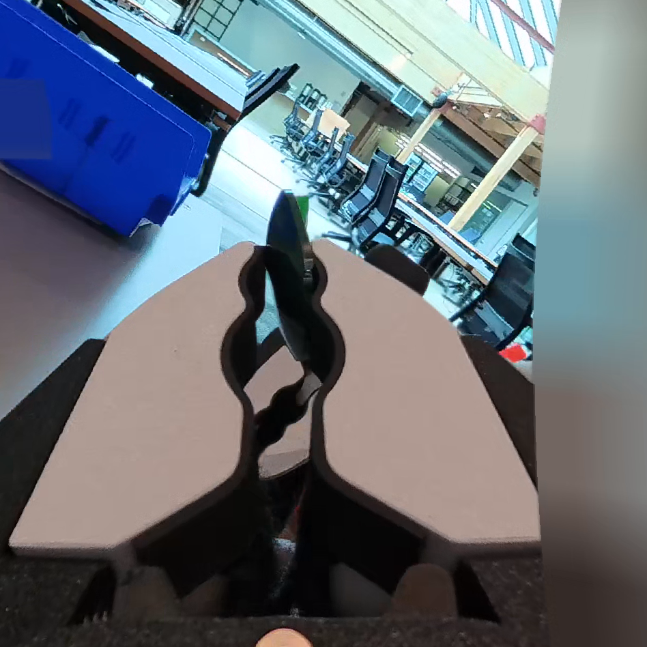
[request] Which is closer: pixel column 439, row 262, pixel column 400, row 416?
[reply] Looks like pixel column 400, row 416.
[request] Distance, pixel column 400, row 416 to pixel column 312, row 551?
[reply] About 16.4 cm apart.
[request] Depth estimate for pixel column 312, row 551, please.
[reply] Roughly 22.6 cm from the viewpoint.
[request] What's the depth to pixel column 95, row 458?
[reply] It's about 7.4 cm away.
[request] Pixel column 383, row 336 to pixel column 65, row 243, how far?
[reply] Somewhere around 36.2 cm.
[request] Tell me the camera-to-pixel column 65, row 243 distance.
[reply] 39.0 cm from the camera.
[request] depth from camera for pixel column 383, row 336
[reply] Roughly 9.7 cm from the viewpoint.
